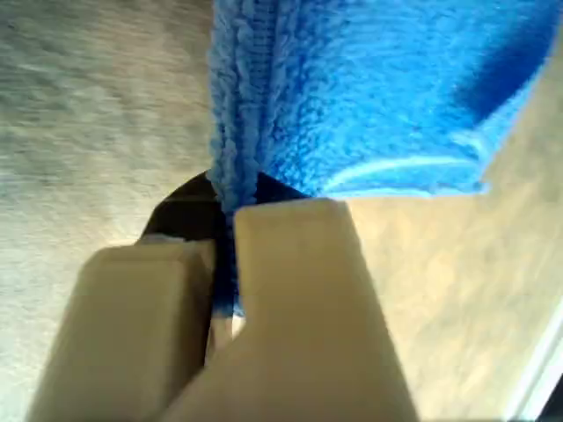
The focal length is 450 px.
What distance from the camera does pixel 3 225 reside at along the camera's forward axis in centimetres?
11.0

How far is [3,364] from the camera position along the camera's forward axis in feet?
0.408

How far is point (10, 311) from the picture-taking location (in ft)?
0.392
